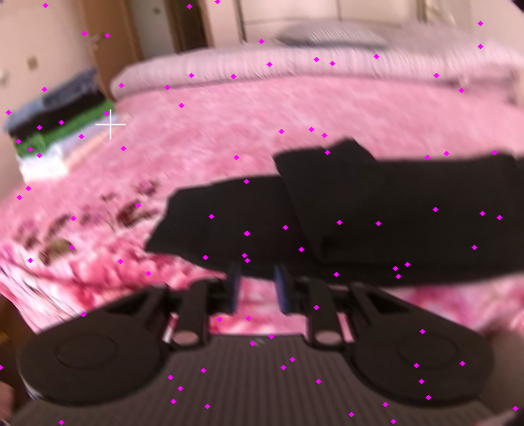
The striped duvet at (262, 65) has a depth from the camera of 75.6 cm.
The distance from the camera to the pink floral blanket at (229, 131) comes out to 48.6 cm.
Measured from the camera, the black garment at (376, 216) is 22.9 cm away.
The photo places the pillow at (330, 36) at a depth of 72.2 cm.
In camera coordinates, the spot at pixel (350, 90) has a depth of 63.0 cm.
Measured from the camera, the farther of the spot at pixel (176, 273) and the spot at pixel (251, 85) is the spot at pixel (251, 85).
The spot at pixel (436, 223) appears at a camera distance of 21.0 cm.
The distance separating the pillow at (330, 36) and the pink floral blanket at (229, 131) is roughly 65.0 cm.
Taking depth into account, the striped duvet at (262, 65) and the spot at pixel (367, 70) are 38.2 cm apart.
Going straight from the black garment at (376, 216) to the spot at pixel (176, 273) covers 21.1 cm.
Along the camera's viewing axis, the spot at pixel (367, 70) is 71.1 cm out.
